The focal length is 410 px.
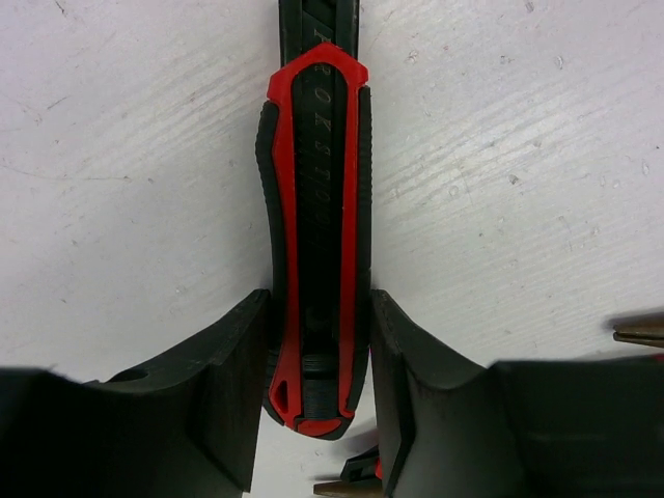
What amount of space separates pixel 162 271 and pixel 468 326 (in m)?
0.114

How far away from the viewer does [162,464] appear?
62mm

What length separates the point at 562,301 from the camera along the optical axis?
5.99 inches

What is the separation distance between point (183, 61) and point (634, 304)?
178mm

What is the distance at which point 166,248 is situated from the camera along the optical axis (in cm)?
13.5

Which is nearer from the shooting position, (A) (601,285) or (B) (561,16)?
(B) (561,16)

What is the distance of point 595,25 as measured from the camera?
0.112m

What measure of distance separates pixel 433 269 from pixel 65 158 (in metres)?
0.123

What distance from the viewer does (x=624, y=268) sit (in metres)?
0.147

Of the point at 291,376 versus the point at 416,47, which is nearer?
the point at 416,47

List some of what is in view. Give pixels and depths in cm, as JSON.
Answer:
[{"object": "curved red-black handle", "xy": [315, 186], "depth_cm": 11.7}]

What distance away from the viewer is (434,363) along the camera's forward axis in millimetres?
80

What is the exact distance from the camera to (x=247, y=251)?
0.450 ft

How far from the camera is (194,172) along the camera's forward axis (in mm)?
125

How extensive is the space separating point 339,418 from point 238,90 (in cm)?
11.6

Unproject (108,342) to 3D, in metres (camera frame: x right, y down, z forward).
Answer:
(-0.085, 0.033, 0.151)

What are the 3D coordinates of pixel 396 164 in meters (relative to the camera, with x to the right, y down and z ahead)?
(0.019, -0.028, 0.126)

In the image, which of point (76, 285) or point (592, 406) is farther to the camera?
point (76, 285)
